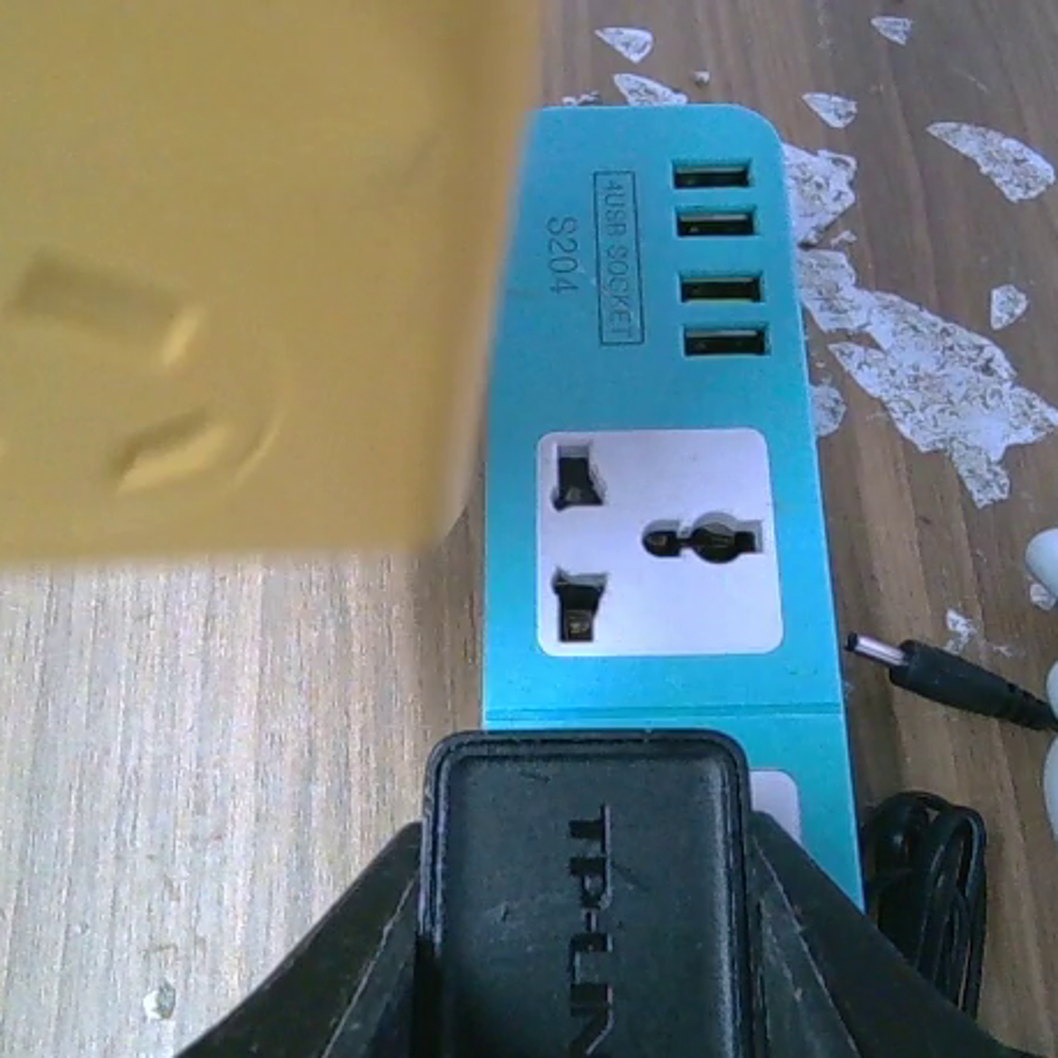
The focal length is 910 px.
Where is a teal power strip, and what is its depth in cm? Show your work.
Pixel: (659, 583)
Endpoints: (488, 516), (818, 494)
Size in pixels = √((818 - 488)² + (516 - 494)²) = 331 px
Actual size ≈ 4.5 cm
Distance from the camera = focal length · actual size / size in pixels = 910 · 4.5 / 331 = 12.4 cm
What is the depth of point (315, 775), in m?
0.148
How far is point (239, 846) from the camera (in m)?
0.144
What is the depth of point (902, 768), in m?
0.148
